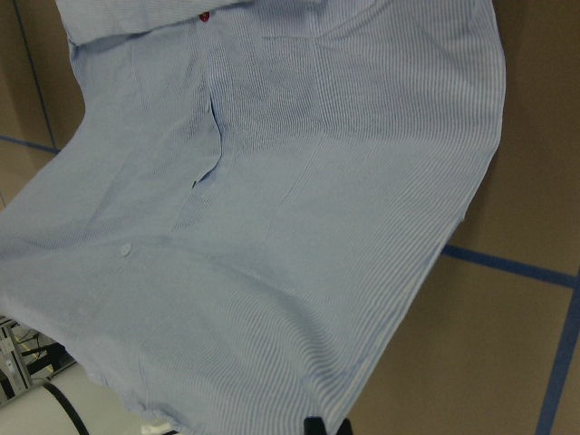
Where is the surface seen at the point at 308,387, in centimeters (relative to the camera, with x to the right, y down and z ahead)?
(0.8, 7.8, 19.0)

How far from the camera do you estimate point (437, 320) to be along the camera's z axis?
0.36m

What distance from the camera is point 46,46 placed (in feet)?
2.06

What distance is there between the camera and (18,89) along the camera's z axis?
741 millimetres

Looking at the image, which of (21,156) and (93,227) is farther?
(21,156)

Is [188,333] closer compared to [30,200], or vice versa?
[188,333]

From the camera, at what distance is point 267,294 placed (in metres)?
0.27

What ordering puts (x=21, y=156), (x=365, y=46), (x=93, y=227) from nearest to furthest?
1. (x=365, y=46)
2. (x=93, y=227)
3. (x=21, y=156)

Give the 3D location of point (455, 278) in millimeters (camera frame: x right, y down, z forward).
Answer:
(130, 50, 333)

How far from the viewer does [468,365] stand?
350mm

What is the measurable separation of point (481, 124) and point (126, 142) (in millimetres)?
367

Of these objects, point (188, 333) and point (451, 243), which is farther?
point (451, 243)

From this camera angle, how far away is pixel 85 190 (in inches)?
17.80

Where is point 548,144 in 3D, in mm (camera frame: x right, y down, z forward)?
(162, -45, 264)

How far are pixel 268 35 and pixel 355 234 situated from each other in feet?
0.58

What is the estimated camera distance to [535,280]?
0.969 feet

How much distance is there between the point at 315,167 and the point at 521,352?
0.694 feet

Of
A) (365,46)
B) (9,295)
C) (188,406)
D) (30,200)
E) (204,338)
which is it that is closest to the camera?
(188,406)

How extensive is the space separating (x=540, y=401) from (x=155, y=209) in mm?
375

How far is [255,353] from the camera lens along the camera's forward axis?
0.753 feet

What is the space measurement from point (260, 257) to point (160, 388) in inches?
4.29

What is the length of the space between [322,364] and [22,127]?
821mm

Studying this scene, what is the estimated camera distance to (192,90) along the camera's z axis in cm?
40.3
